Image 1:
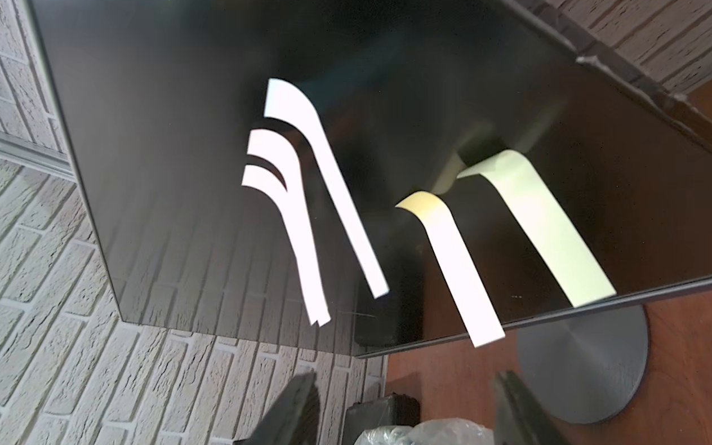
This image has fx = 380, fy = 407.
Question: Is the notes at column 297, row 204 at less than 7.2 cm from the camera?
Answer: No

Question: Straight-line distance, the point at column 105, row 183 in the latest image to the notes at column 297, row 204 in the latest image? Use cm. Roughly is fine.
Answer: 10 cm

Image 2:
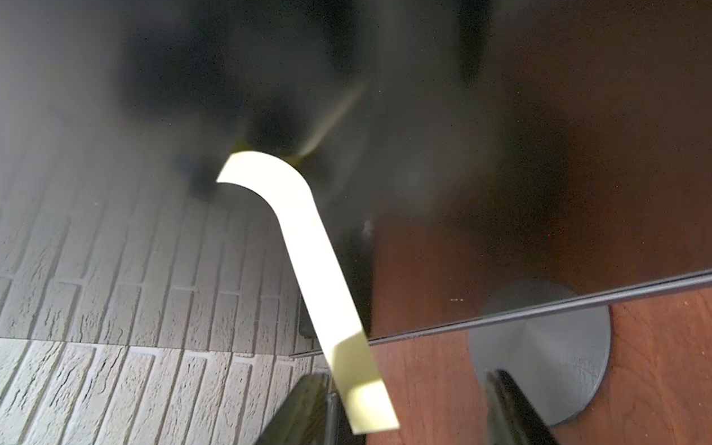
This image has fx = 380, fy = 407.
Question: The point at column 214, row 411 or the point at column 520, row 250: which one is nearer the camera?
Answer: The point at column 520, row 250

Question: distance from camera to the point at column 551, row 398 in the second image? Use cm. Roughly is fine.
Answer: 39 cm

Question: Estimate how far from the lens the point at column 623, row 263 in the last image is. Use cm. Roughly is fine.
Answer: 15 cm

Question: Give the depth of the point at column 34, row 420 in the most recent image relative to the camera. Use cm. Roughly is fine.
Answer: 72 cm

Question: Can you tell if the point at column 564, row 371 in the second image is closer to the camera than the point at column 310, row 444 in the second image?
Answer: No

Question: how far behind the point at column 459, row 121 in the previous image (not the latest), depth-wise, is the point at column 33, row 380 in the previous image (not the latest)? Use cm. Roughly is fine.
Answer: 65 cm

